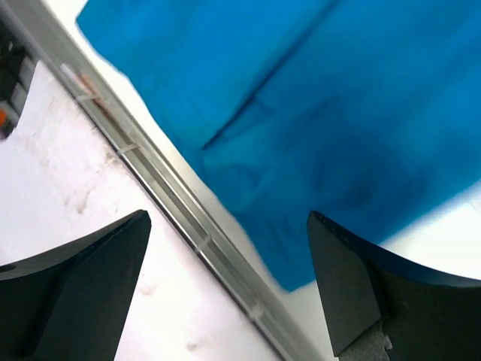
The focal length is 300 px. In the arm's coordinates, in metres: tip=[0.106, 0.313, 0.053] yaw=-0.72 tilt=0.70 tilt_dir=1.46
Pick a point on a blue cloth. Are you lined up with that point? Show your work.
Blue cloth: at (334, 108)
Going straight down, the gripper lands at: (257, 194)
Error right in the picture ≈ 0.040 m
Error up in the picture ≈ 0.053 m
Picture right, in the arm's axes = (cos(yaw), sin(yaw)) = (cos(-0.72), sin(-0.72)) = (0.752, -0.659)
Picture up, in the arm's axes = (-sin(yaw), cos(yaw)) = (0.659, 0.752)
Move = error right × picture right + error up × picture up = 0.040 × (0.752, -0.659) + 0.053 × (0.659, 0.752) = (0.065, 0.013) m
Target = tip + move = (0.106, 0.313) + (0.065, 0.013) = (0.171, 0.326) m
Distance to move = √(0.065² + 0.013²) = 0.066 m
Lined up (within 0.02 m)? 0.066 ≥ 0.02, so no
